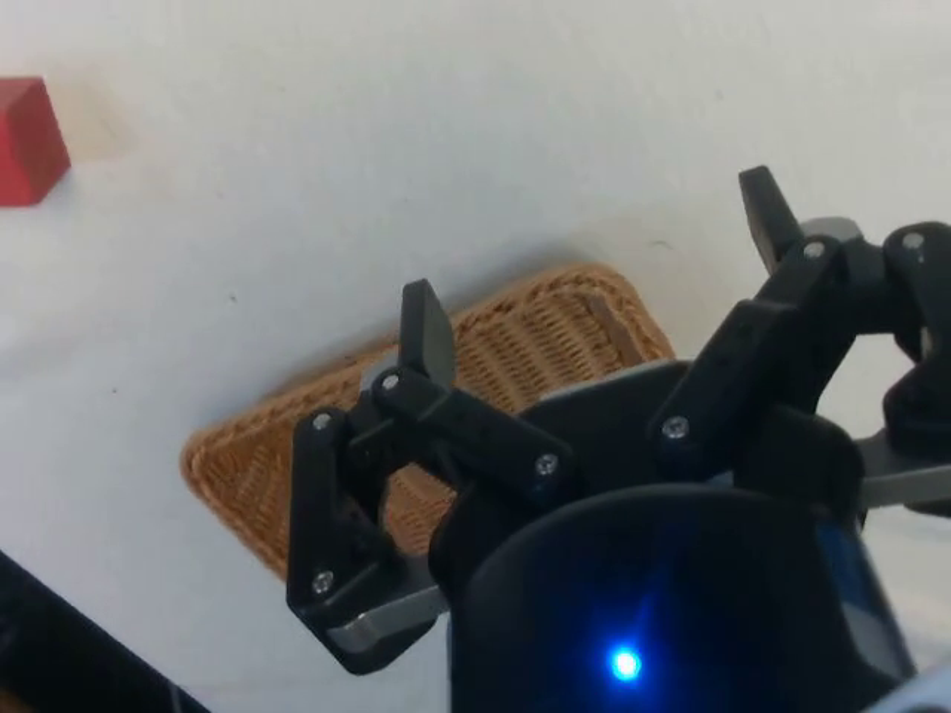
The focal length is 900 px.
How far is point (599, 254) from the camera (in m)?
0.530
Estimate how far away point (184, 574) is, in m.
0.704
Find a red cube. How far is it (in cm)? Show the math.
Pixel: (26, 140)
Opposite edges: (35, 77), (35, 204)
Size in pixels = 204 - 77 = 127 px
Physical size ≈ 6.5 cm
Depth = focal length · physical size / size in pixels = 900 · 6.5 / 127 = 46.1 cm
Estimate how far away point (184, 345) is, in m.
0.568
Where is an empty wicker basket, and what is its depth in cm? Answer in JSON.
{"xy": [513, 357], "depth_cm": 56.1}
